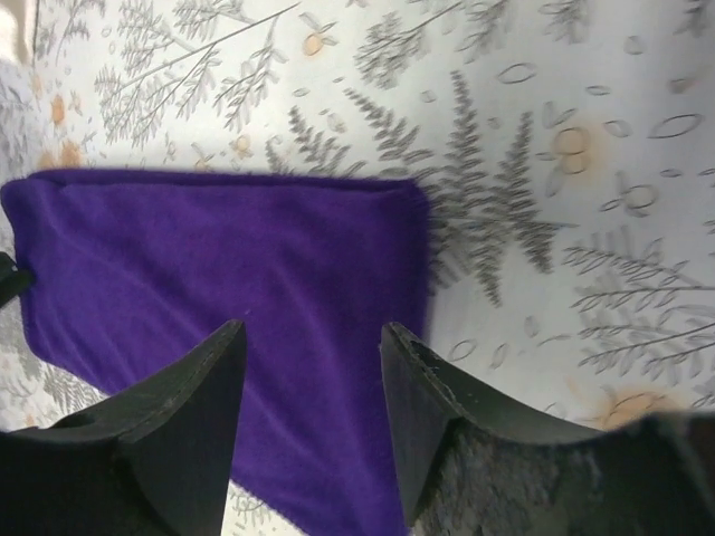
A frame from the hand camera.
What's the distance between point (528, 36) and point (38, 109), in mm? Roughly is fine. around 351 millimetres
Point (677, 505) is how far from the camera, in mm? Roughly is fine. around 34 millimetres
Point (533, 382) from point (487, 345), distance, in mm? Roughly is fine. around 18 millimetres
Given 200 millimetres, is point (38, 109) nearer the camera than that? no
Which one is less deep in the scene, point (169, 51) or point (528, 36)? point (528, 36)
